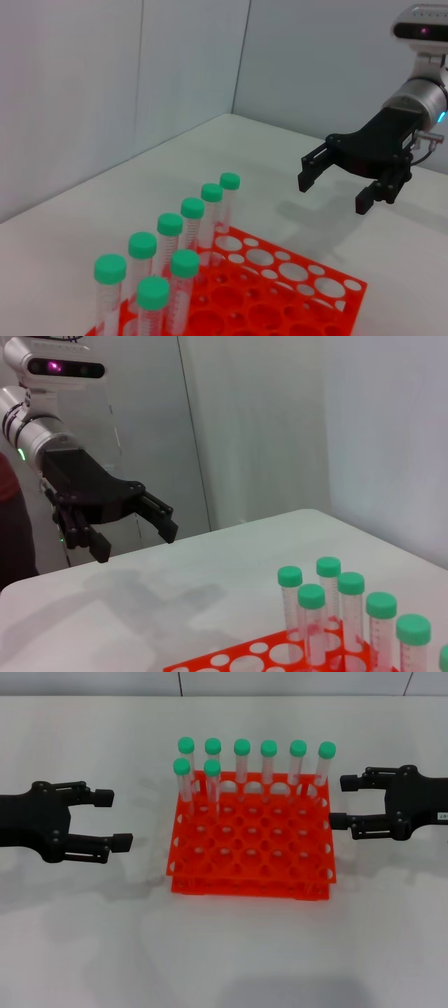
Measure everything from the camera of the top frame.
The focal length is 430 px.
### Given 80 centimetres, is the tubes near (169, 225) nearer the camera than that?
Yes.

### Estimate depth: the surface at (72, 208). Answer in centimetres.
About 53.5 centimetres from the camera.

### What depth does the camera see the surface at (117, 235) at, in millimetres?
It's 499 millimetres away.

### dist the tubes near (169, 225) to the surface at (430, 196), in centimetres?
Around 57.8 centimetres, point to point.

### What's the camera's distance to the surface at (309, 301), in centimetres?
The surface at (309, 301) sits about 38.5 centimetres away.

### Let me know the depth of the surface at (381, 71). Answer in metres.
I'd say 0.835 metres.

